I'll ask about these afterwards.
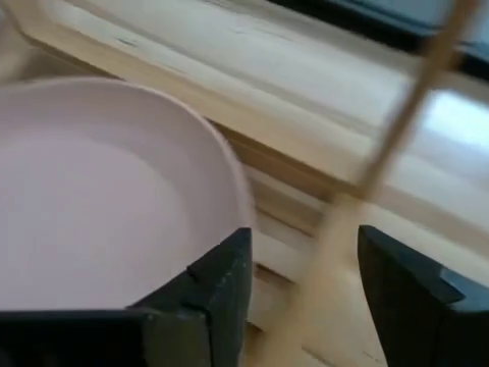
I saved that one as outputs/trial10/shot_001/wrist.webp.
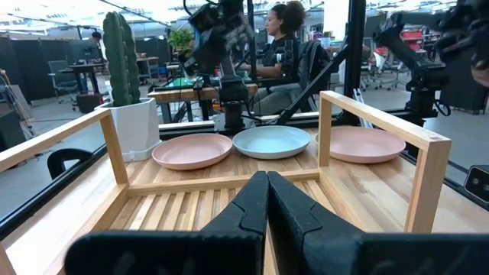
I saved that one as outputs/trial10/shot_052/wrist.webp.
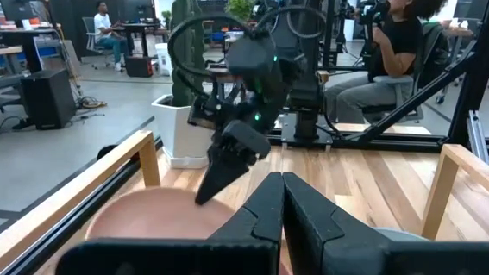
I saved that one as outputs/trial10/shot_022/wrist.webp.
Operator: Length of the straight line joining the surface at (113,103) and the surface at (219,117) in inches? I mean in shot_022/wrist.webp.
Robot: 145.3
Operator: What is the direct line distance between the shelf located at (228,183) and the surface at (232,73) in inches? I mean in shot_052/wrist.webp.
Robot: 14.5
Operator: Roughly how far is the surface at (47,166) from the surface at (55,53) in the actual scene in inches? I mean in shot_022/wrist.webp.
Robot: 90.4
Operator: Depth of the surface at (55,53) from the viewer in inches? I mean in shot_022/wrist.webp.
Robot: 148.6
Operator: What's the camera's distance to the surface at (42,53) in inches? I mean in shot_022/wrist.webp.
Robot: 144.2
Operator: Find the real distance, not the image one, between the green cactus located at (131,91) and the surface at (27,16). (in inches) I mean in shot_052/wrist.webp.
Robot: 196.0
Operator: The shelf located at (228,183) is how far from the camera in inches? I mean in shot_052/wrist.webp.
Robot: 18.0
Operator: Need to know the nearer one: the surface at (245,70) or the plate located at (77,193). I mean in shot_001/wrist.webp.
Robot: plate located at (77,193)
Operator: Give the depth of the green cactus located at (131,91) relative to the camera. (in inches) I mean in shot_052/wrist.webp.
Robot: 23.6
